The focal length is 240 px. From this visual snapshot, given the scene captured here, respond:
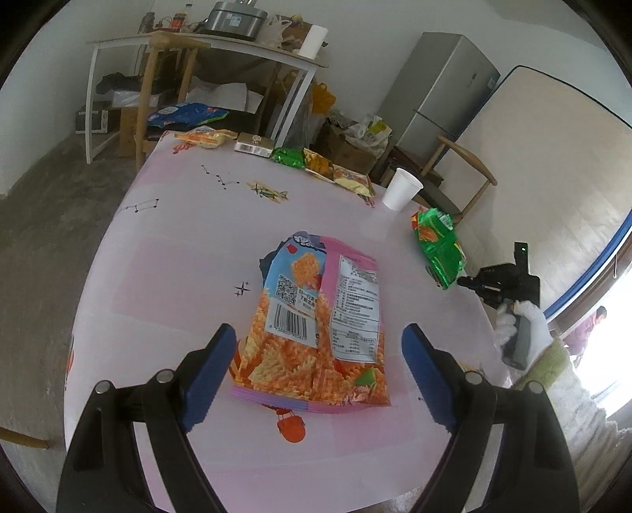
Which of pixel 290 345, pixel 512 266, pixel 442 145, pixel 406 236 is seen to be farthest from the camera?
pixel 442 145

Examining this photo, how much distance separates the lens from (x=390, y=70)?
1676mm

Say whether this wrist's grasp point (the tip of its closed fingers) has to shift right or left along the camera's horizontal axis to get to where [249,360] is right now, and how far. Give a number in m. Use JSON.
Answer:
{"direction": "left", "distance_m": 0.047}

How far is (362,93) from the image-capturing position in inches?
73.63

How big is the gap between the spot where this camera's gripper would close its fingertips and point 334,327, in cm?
8.7

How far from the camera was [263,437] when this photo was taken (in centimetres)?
14.3

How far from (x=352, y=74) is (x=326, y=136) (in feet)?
2.58

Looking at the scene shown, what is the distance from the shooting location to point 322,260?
0.26 m

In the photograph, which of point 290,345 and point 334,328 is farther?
point 334,328

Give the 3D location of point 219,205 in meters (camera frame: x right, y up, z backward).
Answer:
(-0.128, 0.079, -0.295)

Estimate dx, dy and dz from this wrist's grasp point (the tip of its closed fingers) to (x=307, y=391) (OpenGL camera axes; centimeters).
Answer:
(-0.6, -6.1, -3.5)

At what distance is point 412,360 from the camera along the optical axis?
95 millimetres

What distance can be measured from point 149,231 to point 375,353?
270 mm

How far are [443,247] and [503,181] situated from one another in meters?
1.34

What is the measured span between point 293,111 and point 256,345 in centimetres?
106.2

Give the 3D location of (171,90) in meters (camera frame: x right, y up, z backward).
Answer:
(-0.793, 0.956, -0.885)

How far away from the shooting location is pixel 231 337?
0.10 m

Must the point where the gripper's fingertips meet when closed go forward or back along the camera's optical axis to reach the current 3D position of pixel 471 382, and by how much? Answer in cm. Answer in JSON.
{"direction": "back", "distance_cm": 6.7}

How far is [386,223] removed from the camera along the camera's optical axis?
1.495 ft

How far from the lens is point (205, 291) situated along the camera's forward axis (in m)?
0.21

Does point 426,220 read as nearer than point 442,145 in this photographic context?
Yes

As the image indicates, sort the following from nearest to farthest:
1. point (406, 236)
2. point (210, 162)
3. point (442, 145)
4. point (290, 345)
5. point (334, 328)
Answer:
point (290, 345) → point (334, 328) → point (210, 162) → point (406, 236) → point (442, 145)

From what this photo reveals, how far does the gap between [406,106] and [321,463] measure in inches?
88.35

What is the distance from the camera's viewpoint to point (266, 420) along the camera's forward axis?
0.502ft

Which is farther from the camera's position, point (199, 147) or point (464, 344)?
point (199, 147)

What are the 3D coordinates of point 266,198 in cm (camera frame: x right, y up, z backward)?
(-7.5, 9.9, -34.7)

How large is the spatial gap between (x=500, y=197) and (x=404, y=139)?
2.991ft
